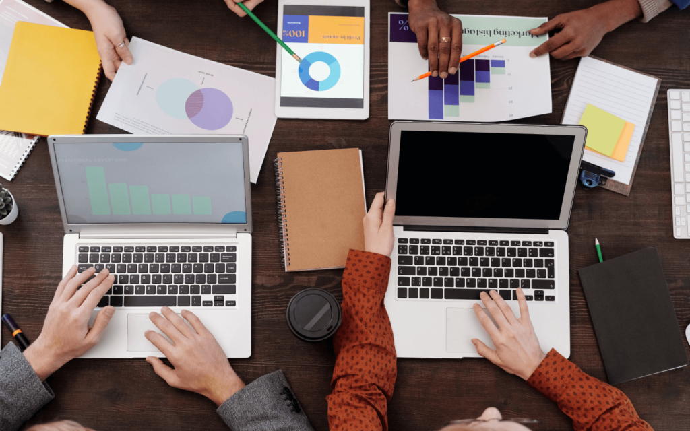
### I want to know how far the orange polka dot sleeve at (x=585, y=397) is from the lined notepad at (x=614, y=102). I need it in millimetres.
526

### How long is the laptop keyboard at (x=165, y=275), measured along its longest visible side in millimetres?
267

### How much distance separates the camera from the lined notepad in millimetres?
1002

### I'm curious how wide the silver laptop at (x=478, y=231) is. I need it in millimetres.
320

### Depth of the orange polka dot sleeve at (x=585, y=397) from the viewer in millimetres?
891

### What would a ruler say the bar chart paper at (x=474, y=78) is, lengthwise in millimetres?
294

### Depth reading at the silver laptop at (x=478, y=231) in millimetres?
953

